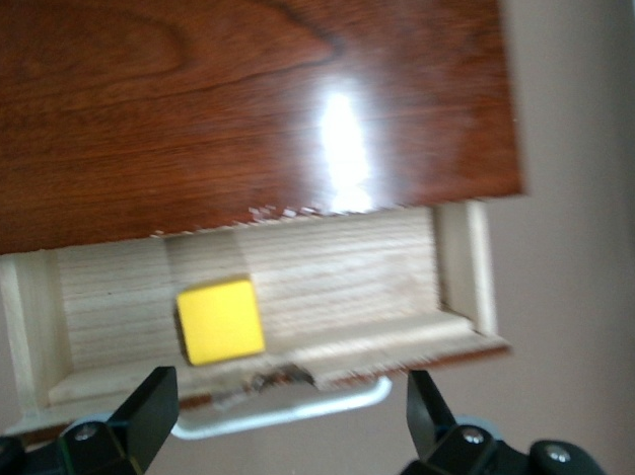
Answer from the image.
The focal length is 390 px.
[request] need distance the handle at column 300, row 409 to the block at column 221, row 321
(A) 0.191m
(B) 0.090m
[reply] B
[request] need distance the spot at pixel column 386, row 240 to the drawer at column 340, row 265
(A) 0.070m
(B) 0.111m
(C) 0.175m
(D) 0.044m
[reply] D
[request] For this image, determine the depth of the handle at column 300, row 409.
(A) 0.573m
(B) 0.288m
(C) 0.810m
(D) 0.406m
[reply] B
